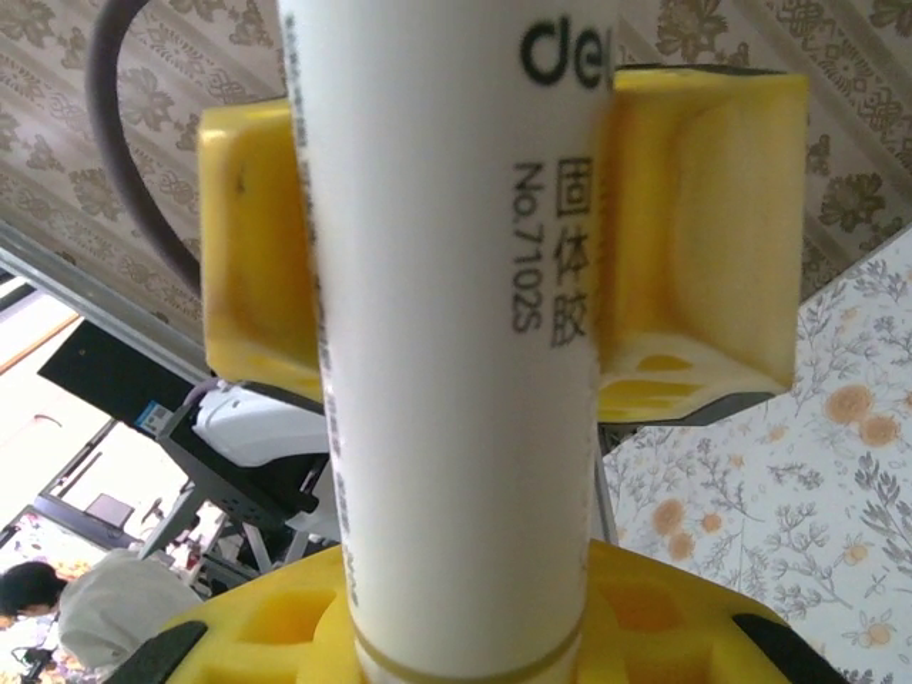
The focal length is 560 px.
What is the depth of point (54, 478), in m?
3.129
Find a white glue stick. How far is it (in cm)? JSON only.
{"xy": [451, 117], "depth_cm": 3.4}
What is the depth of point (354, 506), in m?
0.048
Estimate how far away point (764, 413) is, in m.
0.560
